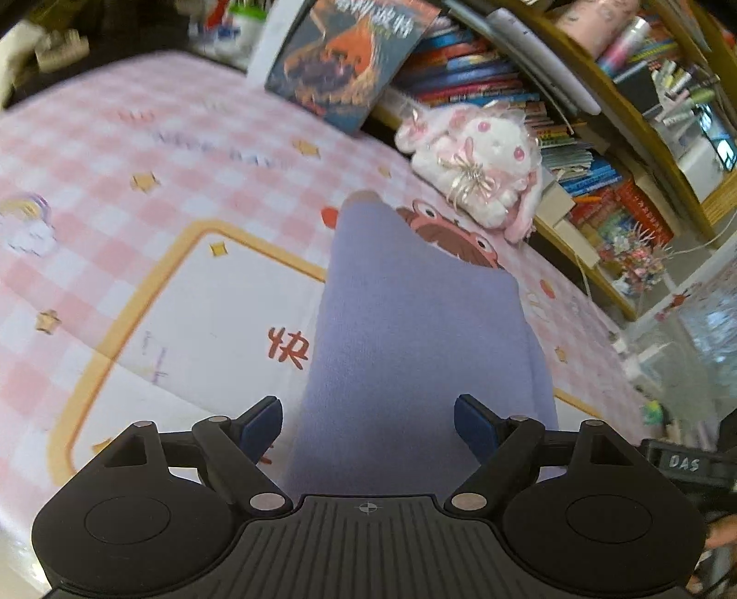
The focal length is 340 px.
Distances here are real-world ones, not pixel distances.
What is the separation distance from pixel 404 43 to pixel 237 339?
0.43m

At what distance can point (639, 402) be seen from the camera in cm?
48.2

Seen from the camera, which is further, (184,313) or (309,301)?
(309,301)

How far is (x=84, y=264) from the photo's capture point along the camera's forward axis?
0.519 feet

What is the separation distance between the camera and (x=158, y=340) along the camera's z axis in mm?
164

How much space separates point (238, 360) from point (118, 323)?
7.6 centimetres

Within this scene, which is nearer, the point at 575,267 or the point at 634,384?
the point at 634,384

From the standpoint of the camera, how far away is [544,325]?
0.41 m

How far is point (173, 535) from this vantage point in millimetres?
45

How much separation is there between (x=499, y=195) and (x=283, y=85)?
34.9 centimetres

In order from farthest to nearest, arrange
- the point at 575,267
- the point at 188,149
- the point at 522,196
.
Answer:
the point at 575,267, the point at 522,196, the point at 188,149

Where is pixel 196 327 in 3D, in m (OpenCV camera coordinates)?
(-0.100, 0.005, 0.181)

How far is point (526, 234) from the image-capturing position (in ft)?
1.51

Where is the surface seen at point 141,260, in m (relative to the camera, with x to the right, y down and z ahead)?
(-0.146, -0.037, 0.183)

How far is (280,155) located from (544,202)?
0.47 meters

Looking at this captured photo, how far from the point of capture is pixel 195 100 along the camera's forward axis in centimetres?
31.7

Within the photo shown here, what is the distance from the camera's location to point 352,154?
1.335ft

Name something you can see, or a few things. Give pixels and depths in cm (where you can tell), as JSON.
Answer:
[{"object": "table", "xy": [138, 194], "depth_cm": 20.8}, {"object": "lavender folded garment", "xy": [415, 350]}, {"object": "plush rabbit", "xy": [479, 171], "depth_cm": 41.8}]
